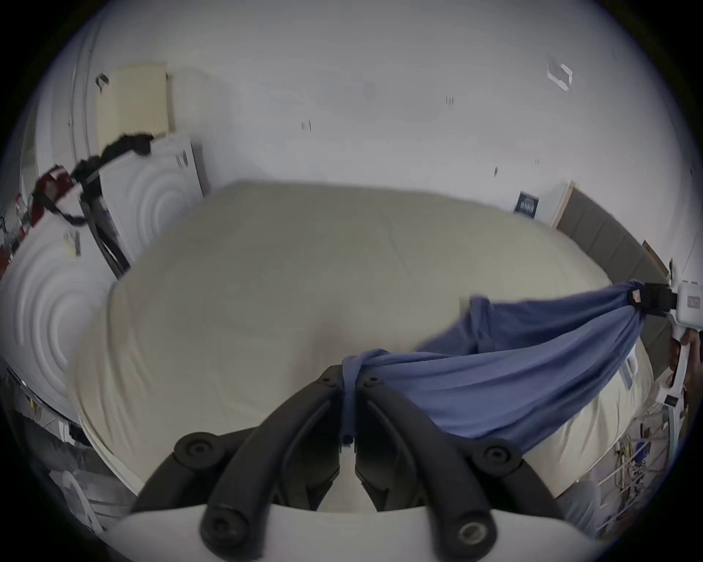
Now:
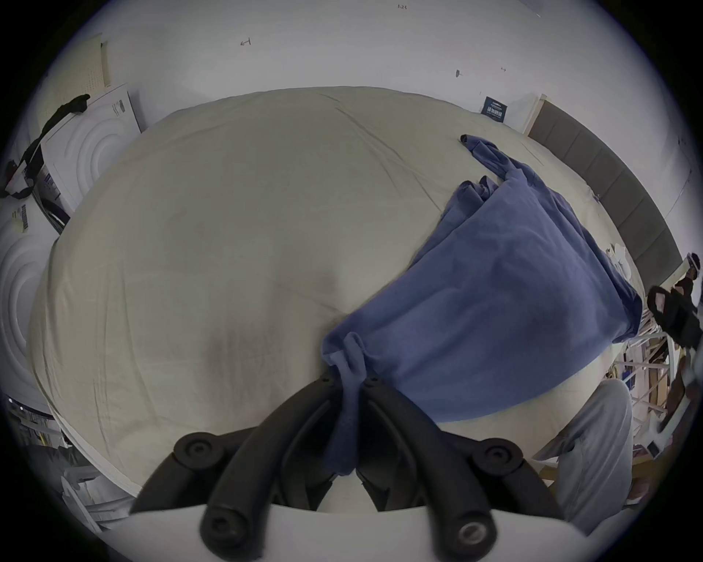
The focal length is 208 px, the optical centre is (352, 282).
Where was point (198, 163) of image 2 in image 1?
[281, 303]
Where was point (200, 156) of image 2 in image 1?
[281, 293]
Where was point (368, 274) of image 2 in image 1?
hidden
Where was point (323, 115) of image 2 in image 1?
[386, 258]
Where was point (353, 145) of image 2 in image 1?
[414, 314]
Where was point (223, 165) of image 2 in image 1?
[308, 320]
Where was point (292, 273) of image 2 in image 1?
hidden
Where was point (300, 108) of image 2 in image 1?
[365, 239]
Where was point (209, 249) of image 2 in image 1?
hidden
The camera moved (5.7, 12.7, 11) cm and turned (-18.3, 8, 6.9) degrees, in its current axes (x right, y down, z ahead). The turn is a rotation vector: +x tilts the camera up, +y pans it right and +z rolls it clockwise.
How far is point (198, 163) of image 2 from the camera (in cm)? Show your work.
Same point in image 1: (281, 303)
Lens distortion: too large to triangulate
Depth by eye ≈ 22.5 cm
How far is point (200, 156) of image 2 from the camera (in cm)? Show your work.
Same point in image 1: (281, 293)
Lens distortion: too large to triangulate
Depth by eye ≈ 23.5 cm
